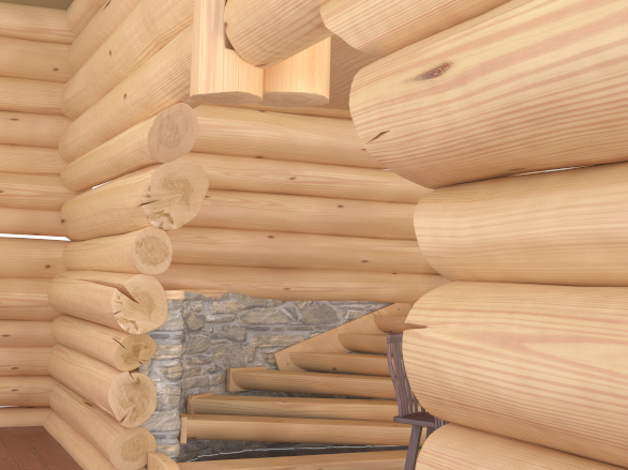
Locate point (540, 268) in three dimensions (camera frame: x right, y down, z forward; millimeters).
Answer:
(629, 94, 2694)

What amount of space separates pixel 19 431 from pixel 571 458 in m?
7.84

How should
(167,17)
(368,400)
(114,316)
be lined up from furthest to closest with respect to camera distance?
(368,400), (114,316), (167,17)

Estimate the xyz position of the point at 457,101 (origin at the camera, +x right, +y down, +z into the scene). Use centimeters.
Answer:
(41, -39, 282)

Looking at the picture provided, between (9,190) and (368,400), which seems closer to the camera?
(368,400)

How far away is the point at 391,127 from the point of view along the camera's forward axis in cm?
317

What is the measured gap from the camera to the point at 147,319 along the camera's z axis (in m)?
7.10

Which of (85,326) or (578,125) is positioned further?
(85,326)

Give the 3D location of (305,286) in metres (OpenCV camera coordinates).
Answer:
(-0.08, 0.49, 9.01)

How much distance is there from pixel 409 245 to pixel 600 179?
697 cm

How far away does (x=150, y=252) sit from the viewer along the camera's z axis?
277 inches

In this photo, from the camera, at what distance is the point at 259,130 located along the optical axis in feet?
28.8

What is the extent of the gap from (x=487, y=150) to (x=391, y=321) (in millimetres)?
6512

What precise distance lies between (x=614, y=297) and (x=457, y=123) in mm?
757

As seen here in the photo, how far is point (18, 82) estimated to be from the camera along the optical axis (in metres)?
9.72

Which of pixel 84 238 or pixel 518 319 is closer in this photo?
pixel 518 319

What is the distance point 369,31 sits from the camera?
3.60m

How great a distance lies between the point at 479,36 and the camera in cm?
275

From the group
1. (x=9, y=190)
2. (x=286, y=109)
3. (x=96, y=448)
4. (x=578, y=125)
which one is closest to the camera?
(x=578, y=125)

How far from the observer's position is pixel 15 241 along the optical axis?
32.2 ft

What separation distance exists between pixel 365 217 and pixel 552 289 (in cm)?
670

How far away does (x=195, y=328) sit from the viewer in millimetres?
8293

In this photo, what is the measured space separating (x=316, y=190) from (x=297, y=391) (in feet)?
6.31
